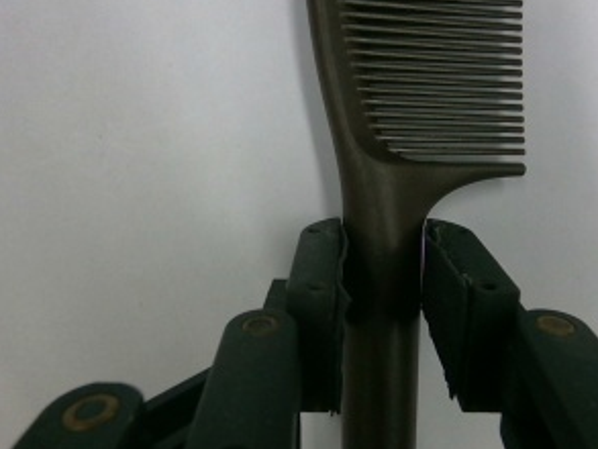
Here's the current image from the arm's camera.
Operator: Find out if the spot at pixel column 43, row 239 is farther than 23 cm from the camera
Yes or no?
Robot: no
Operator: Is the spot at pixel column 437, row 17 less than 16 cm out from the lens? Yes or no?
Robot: yes
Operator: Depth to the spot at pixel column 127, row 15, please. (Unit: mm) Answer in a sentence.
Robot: From where the picture was taken, the spot at pixel column 127, row 15 is about 104 mm away.
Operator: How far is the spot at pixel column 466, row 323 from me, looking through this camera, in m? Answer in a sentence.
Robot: Measured from the camera, the spot at pixel column 466, row 323 is 0.068 m away.
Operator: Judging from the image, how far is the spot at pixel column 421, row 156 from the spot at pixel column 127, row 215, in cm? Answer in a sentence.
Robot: Between the spot at pixel column 421, row 156 and the spot at pixel column 127, row 215, the distance is 7.0 cm.
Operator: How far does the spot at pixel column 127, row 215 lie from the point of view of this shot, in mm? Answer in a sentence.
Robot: From the lens, the spot at pixel column 127, row 215 is about 111 mm away.
